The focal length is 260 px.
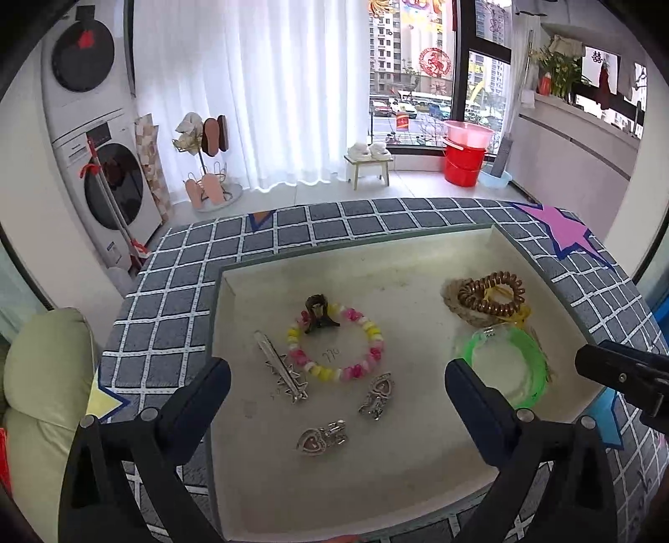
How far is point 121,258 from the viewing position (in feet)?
3.26

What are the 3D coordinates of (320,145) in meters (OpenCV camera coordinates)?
(-0.113, -0.921, 1.520)

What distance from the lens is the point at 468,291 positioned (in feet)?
0.67

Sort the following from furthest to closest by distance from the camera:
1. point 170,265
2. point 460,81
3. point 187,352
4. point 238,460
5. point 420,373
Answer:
point 460,81 → point 170,265 → point 187,352 → point 420,373 → point 238,460

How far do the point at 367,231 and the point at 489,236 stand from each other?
0.14 meters

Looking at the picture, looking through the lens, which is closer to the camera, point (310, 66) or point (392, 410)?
point (392, 410)

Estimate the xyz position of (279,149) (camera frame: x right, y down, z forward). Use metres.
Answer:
(-0.383, -0.897, 1.502)

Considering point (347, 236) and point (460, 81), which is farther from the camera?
point (460, 81)

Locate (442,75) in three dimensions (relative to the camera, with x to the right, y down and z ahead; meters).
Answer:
(0.770, -1.539, 1.301)

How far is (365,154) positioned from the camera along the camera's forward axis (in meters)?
1.45

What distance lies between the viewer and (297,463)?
0.422 feet

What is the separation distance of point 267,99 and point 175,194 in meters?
0.96

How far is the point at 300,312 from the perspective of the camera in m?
0.21

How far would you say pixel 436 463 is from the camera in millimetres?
123

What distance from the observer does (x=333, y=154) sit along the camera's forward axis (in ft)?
5.18

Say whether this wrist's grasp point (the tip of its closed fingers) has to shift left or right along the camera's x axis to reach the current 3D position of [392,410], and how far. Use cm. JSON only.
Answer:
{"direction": "right", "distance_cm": 3.6}

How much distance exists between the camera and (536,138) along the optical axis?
119.4cm

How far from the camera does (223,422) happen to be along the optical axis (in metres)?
0.13

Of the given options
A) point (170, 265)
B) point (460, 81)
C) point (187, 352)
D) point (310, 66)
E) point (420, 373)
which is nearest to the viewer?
point (420, 373)

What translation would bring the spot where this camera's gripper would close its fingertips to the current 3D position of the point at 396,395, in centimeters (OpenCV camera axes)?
(4.0, 3.8, 2.8)

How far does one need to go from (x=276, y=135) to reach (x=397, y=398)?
5.567ft

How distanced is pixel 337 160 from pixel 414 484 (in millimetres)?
1787

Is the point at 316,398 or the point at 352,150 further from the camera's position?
the point at 352,150

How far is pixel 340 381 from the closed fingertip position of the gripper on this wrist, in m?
0.05

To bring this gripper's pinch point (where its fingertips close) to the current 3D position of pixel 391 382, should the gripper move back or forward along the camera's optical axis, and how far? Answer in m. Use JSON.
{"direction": "forward", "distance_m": 0.034}

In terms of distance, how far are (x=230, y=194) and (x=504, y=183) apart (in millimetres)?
2032

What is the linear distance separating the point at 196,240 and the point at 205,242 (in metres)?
0.02
